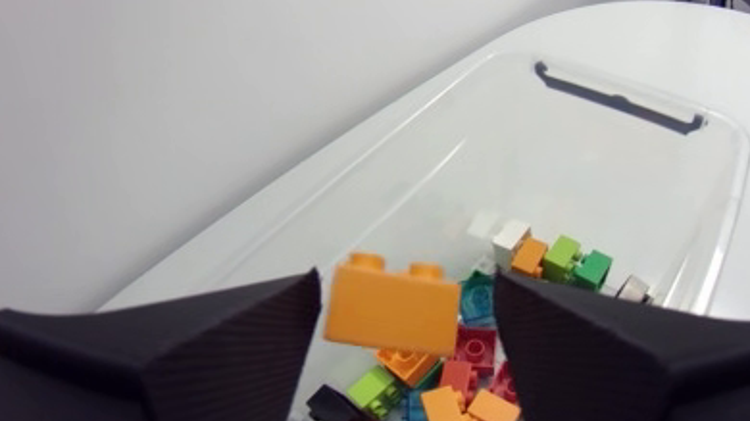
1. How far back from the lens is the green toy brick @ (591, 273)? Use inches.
About 12.1 inches.
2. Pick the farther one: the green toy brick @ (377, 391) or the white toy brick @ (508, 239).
The white toy brick.
